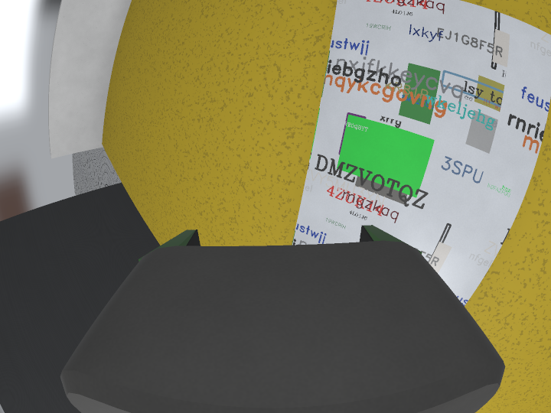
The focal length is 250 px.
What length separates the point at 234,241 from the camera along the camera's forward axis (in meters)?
0.270

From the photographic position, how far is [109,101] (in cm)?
39.7

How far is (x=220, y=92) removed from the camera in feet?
0.729

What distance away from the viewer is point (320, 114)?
0.163 meters

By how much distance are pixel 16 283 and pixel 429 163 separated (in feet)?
2.231

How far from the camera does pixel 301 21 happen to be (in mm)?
156

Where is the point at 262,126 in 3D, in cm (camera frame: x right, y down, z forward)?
(-1.2, -6.9, 20.6)

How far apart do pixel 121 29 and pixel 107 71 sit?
90mm

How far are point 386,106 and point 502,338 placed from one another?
20.9cm

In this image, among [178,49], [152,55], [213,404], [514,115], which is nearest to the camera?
[213,404]

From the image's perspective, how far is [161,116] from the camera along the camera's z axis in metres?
0.293

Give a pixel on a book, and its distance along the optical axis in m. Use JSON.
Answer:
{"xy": [427, 131], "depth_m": 0.125}

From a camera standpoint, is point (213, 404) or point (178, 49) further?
point (178, 49)

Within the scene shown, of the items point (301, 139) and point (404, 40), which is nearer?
point (404, 40)

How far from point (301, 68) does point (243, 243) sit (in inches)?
7.13

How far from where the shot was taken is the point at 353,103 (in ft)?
0.484

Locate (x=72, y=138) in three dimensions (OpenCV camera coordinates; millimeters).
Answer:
(-443, -148, 400)

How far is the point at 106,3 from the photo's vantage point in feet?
0.830
